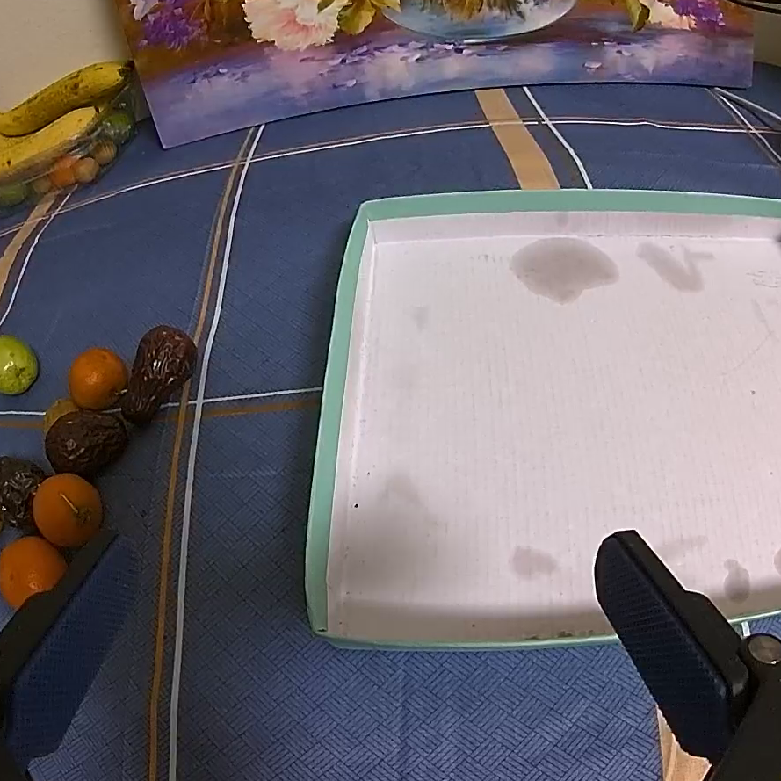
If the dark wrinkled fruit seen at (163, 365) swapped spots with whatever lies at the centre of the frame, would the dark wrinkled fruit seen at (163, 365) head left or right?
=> Right.
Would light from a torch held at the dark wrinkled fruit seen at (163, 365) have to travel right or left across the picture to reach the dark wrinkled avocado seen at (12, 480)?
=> Left.
